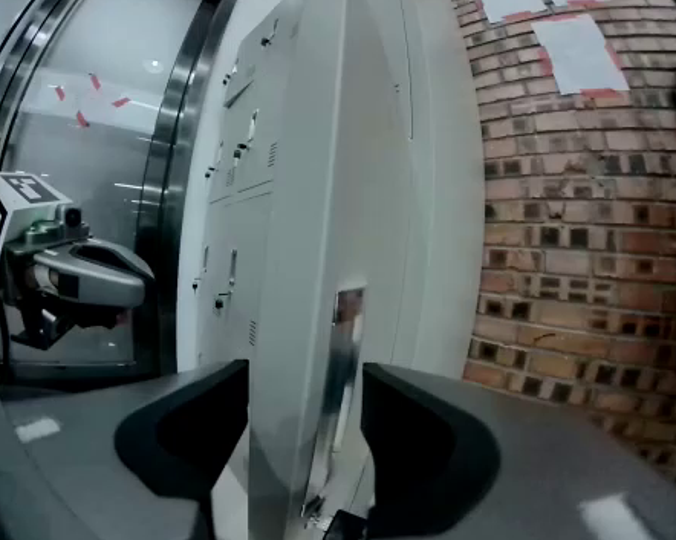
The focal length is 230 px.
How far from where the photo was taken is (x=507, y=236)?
1.765ft

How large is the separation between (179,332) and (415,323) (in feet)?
3.203

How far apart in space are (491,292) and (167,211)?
115.3cm

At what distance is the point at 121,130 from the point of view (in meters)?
0.684

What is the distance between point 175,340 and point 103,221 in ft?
2.083

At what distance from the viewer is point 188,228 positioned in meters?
0.831

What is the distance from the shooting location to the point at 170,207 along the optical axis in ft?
2.545

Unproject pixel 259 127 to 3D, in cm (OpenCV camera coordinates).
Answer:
(-22.5, -42.0, 58.3)

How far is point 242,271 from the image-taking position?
23.39 inches

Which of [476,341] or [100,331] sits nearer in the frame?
[476,341]

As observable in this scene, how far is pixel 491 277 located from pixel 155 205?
52.00 inches

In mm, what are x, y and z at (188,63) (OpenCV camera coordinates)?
(-770, -1106, 807)

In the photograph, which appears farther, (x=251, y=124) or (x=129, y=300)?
(x=251, y=124)

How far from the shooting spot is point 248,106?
2.142 ft

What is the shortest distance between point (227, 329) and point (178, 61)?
138.5 cm

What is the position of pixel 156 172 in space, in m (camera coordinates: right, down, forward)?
(-0.845, -0.457, 0.835)

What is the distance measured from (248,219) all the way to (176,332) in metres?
0.653

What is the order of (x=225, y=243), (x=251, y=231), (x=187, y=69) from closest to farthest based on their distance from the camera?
(x=251, y=231) → (x=225, y=243) → (x=187, y=69)

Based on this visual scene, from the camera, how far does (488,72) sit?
0.511 meters

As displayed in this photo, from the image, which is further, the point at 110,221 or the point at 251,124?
the point at 110,221

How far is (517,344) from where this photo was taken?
520 millimetres

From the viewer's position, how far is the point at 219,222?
0.743 metres

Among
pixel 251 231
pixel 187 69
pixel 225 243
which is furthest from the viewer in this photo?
pixel 187 69
